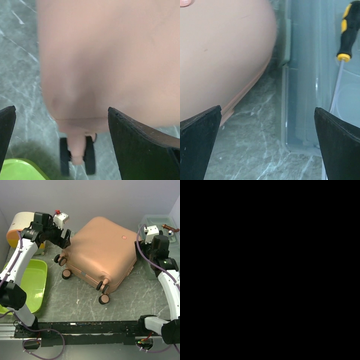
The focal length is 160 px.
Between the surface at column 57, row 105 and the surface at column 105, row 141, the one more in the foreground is the surface at column 57, row 105.
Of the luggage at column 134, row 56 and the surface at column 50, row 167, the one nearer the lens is the luggage at column 134, row 56.
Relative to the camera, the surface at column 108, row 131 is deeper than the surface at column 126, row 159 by 100mm.
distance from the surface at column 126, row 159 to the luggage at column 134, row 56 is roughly 131mm
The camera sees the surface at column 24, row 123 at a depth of 389mm.
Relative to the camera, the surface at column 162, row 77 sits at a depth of 206mm.
